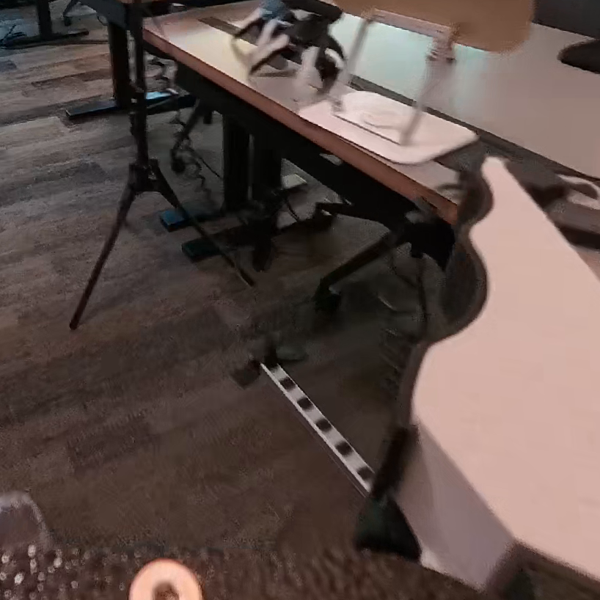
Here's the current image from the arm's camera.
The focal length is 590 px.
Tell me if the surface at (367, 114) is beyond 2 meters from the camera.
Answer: No.
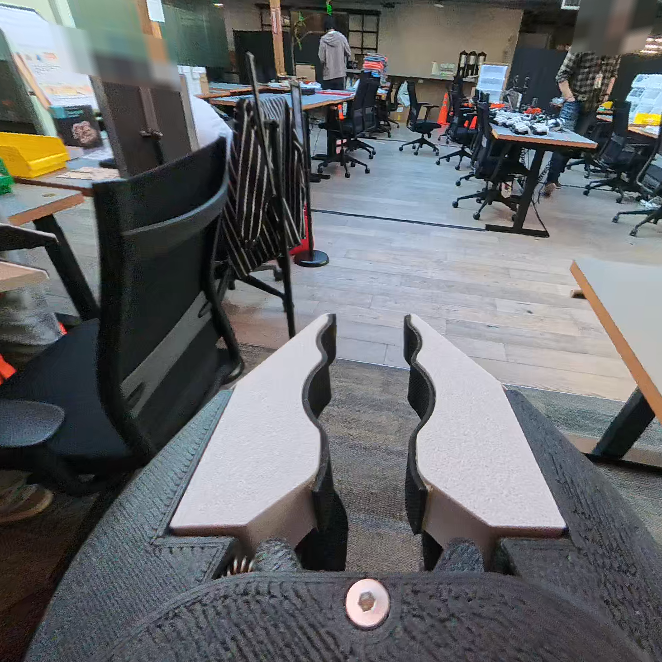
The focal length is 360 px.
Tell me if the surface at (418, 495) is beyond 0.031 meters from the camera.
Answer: Yes.
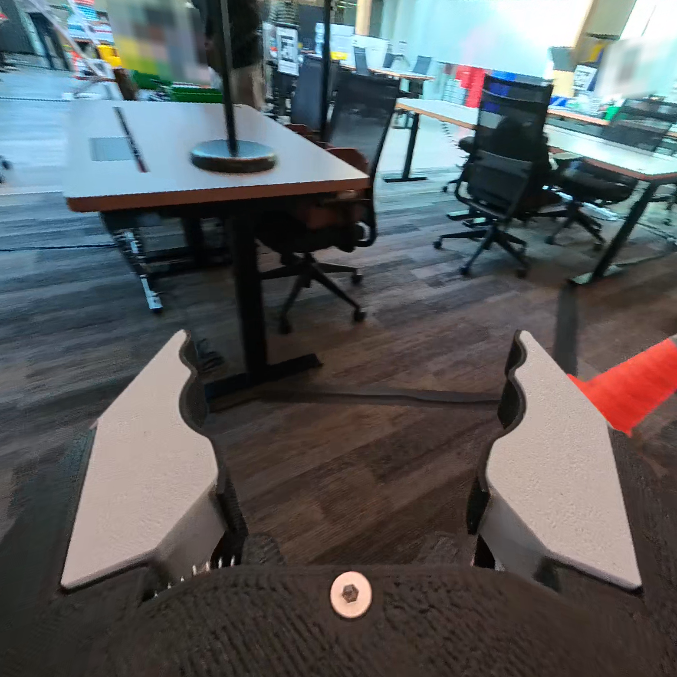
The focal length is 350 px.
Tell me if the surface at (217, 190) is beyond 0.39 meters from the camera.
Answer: Yes.
